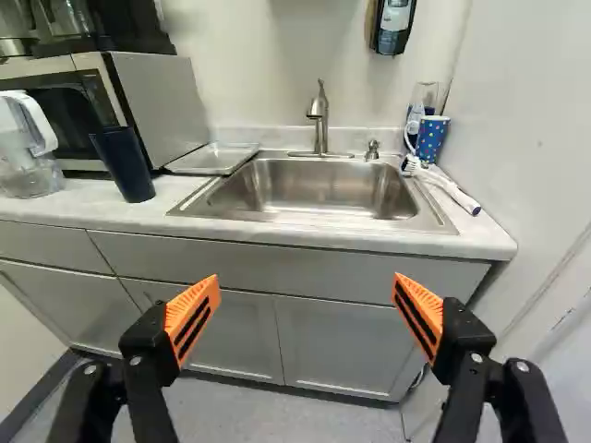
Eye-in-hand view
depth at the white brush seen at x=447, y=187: 57.2 cm
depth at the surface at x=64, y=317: 86.1 cm
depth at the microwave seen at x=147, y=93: 61.3 cm
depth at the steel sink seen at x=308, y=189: 88.6 cm
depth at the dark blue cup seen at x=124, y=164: 50.2 cm
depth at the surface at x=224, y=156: 86.8 cm
